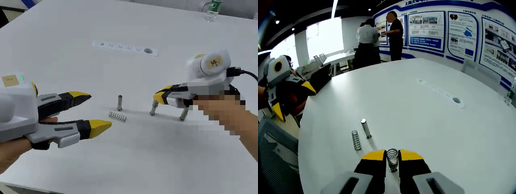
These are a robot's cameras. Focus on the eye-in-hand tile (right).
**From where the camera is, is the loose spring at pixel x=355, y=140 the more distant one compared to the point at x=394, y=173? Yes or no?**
yes

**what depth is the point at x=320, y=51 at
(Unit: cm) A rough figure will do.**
318 centimeters

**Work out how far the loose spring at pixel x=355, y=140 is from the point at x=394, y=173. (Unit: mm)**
121 millimeters

